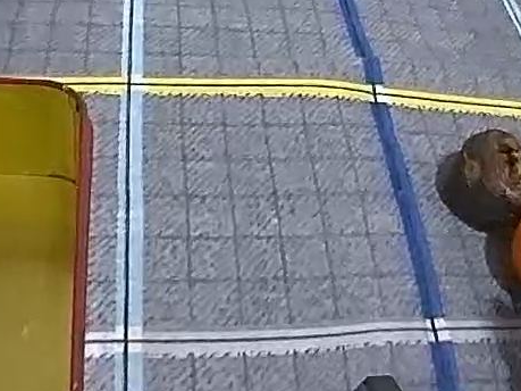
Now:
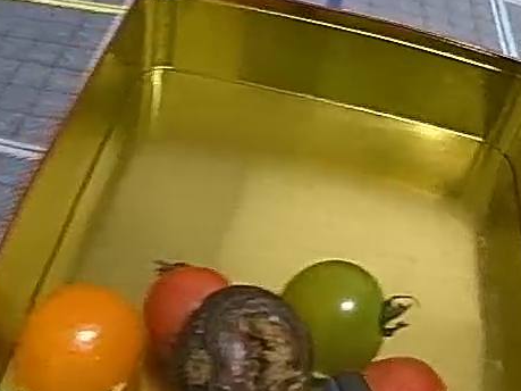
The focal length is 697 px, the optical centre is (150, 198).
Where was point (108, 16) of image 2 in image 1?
out of view
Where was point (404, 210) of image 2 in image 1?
out of view
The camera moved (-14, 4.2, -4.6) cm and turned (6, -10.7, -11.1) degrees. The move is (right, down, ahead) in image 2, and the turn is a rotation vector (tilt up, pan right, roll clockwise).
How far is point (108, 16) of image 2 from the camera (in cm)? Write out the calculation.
Match in image 1: out of view, so can't triangulate
Depth by eye ≈ 34.2 cm
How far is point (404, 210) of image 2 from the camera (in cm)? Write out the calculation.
Match in image 1: out of view, so can't triangulate
Depth by eye ≈ 26.2 cm
